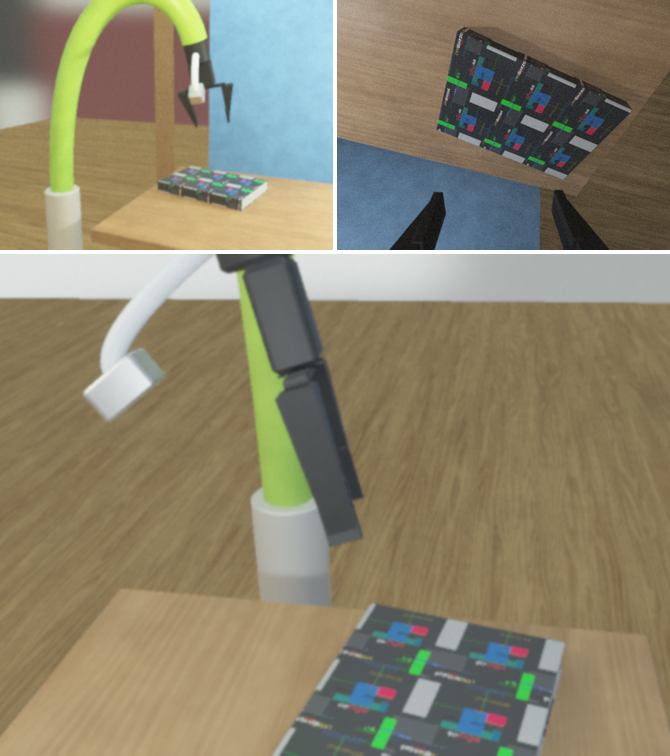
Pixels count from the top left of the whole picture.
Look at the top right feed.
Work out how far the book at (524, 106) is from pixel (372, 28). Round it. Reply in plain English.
A straight line from the book at (524, 106) to pixel (372, 28) would be 25 centimeters long.

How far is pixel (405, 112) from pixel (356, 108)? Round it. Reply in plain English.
The estimated distance from pixel (356, 108) to pixel (405, 112) is 11 centimeters.

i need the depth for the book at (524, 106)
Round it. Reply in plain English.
The camera sees the book at (524, 106) at a depth of 28 centimeters.

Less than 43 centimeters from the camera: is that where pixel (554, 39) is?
yep

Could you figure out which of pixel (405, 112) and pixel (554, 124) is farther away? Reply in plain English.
Comparing pixel (405, 112) with pixel (554, 124), the object at greater depth is pixel (405, 112).

